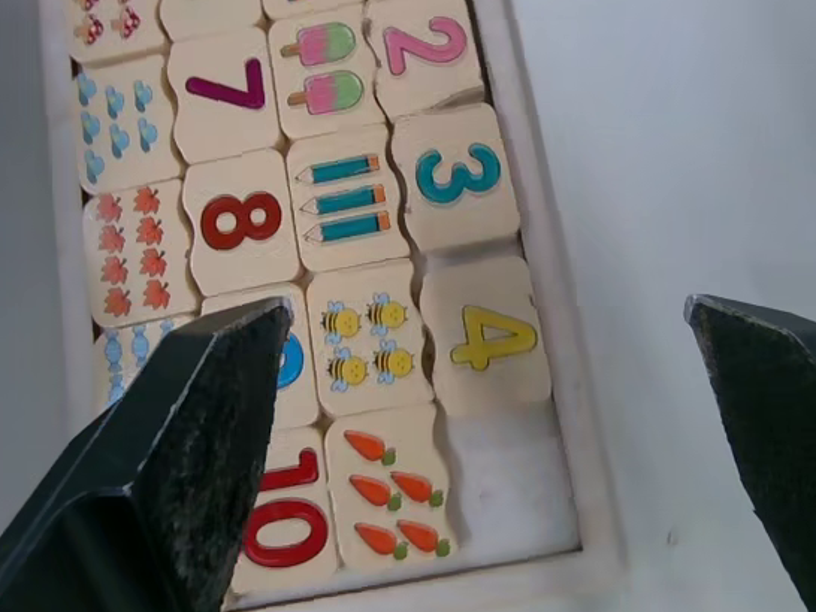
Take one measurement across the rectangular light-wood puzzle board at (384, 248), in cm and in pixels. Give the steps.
True size ≈ 13.0 cm
Endpoints: (64, 299), (558, 221)
Apparent size = √((558 − 64)² + (299 − 221)²) = 500 px
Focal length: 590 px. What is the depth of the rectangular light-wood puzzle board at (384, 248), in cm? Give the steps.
Distance from the camera = focal length × true size ÷ apparent size = 590 × 13.0 ÷ 500 = 15.3 cm
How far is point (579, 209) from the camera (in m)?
0.147
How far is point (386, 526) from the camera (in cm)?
13.7
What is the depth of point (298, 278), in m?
0.148
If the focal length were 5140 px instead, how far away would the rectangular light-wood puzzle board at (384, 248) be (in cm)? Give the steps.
Distance from the camera = focal length × true size ÷ apparent size = 5140 × 13.0 ÷ 500 = 133.6 cm
